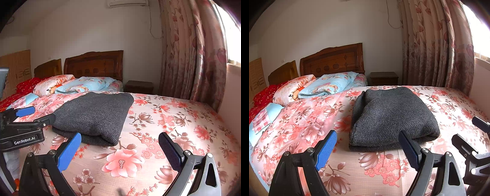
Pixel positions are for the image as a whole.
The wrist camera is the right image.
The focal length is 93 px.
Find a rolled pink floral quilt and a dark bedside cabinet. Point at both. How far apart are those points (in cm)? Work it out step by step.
Rolled pink floral quilt: pixel (292, 89), depth ≈ 83.0 cm
Dark bedside cabinet: pixel (384, 78), depth ≈ 146.6 cm
Gap in the image plane ≈ 119.0 cm
Depth gap = 146.6 − 83.0 = 63.6 cm
Total distance = √(gap in the image plane² + depth gap²) = √(119.0² + 63.6²) = 134.9 cm
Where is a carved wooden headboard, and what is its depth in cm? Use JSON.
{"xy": [333, 60], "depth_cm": 156.1}
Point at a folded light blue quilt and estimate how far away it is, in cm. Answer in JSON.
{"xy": [327, 86], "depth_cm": 82.2}
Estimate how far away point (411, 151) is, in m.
0.071
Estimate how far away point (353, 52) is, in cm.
149.3
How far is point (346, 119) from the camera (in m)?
0.296
